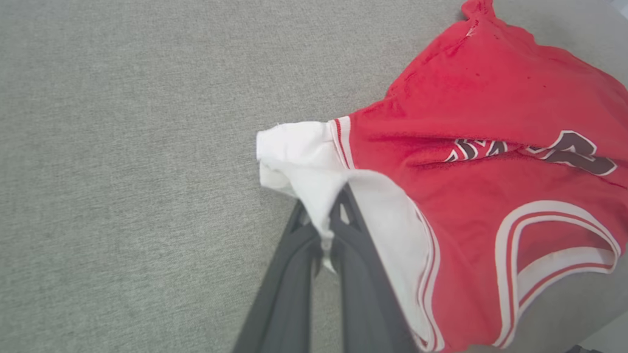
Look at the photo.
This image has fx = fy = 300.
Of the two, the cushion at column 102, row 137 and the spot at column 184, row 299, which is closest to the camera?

the spot at column 184, row 299

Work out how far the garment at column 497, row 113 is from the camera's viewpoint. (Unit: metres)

about 0.24 m

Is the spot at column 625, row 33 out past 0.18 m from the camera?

yes

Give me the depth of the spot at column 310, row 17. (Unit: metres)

about 0.30 m

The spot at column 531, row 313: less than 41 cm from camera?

yes

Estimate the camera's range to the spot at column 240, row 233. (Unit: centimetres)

about 20 cm

